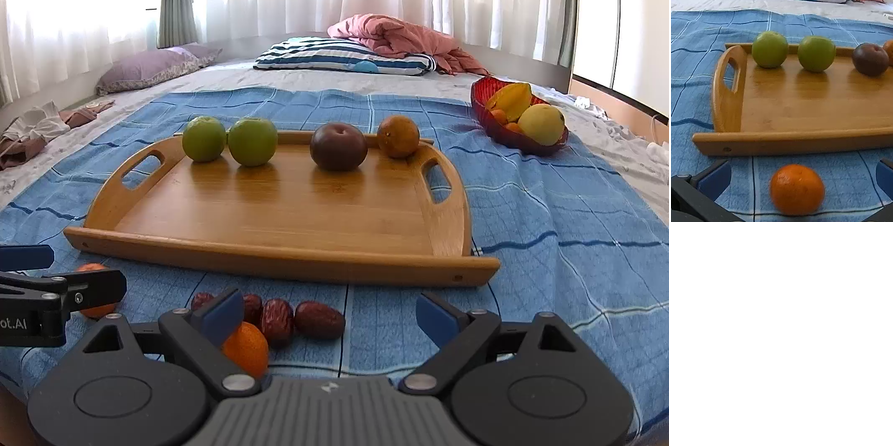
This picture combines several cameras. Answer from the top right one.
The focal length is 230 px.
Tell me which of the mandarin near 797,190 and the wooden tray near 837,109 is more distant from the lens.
the wooden tray

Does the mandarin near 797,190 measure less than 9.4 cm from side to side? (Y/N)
Y

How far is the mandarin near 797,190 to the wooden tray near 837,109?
about 0.150 m

